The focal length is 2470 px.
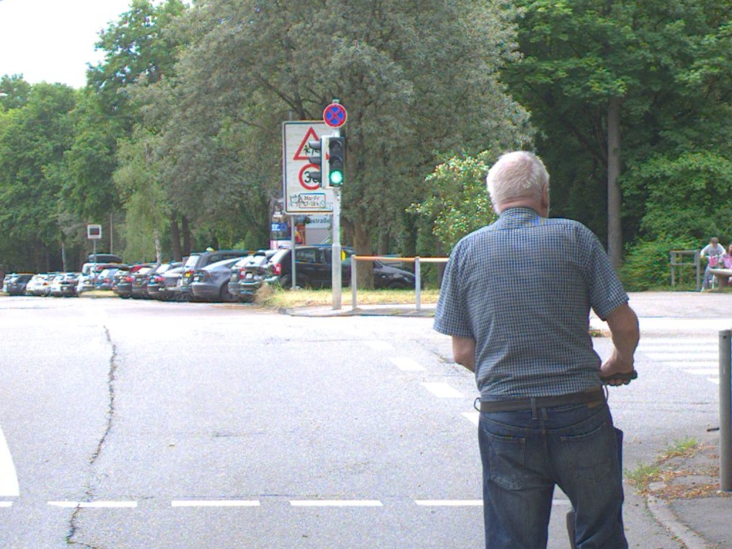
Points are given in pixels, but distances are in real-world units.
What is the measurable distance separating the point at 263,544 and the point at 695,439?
6.72m

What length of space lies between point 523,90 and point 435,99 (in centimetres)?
271

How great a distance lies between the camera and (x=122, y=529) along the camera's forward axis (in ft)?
43.4

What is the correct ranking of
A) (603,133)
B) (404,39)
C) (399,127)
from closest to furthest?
(399,127), (404,39), (603,133)

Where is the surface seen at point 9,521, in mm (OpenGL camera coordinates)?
(-1965, -1351, -13674)

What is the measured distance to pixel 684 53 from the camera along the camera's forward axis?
60.6m

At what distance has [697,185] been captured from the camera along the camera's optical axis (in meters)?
60.5

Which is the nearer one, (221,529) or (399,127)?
(221,529)

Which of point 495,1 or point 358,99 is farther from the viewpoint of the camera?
point 495,1

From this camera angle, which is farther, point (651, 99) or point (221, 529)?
point (651, 99)

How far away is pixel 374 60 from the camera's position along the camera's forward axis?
5028 centimetres

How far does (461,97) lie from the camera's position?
51.7 m

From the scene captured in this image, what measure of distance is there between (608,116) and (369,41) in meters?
16.6

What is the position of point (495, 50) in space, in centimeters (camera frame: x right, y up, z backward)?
(272, 466, -5182)

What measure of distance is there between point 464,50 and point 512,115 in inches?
86.3

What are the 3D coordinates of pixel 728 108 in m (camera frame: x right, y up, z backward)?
(8.99, 4.10, -61.19)

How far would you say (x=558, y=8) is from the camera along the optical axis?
60392mm

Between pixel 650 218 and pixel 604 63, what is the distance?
5.93 meters

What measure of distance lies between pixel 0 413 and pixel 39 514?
270 inches

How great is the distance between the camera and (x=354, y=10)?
5111 centimetres

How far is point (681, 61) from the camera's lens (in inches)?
2388

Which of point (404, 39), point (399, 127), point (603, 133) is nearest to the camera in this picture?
point (399, 127)

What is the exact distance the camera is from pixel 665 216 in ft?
198
